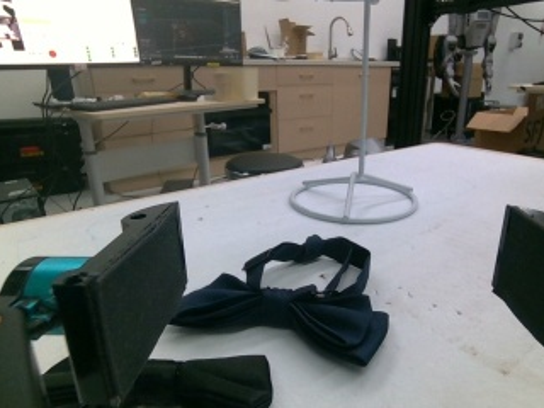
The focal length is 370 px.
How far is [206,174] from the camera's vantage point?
2102 millimetres

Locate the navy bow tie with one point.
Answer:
(300, 301)

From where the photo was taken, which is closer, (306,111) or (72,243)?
(72,243)

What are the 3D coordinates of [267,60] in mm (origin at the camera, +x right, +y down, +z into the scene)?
(-27, -1078, 2763)

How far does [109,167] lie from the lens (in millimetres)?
1754

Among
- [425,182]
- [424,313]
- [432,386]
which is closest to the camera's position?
[432,386]

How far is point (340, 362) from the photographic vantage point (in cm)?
17.6

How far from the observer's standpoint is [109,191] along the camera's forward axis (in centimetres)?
257.9

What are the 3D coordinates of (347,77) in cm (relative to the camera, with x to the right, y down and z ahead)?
(67.3, -112.1, 320.4)

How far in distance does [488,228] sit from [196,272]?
0.831 feet

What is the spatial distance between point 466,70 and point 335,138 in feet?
4.331

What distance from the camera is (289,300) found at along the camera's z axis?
0.197 m

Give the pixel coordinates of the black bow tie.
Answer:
[198,383]

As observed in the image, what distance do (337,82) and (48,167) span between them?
7.429 ft

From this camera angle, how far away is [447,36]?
127.58 inches

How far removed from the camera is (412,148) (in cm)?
63.6

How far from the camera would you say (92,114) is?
1281mm

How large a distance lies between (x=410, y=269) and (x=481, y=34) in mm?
3526

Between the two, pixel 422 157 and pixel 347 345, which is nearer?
pixel 347 345
